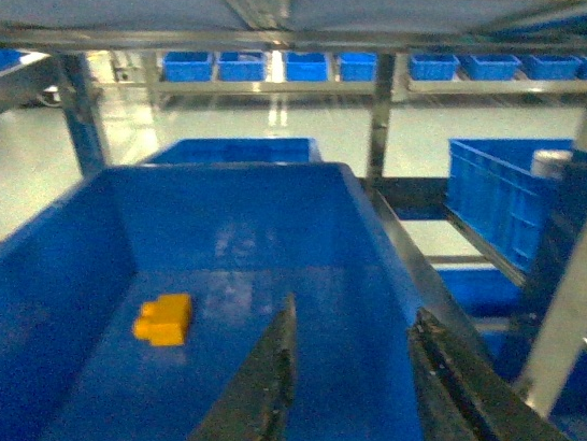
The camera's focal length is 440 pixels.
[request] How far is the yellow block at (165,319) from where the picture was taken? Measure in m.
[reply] About 0.517 m.
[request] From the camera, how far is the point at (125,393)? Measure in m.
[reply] About 0.466 m.
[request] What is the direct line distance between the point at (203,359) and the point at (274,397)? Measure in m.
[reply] About 0.463 m.
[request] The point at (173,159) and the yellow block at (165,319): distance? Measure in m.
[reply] About 0.514 m.
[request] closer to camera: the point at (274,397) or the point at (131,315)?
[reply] The point at (274,397).
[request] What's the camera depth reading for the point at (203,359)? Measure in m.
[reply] About 0.507 m.
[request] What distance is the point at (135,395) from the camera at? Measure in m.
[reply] About 0.463 m.
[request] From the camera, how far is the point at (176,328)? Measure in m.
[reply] About 0.513 m.
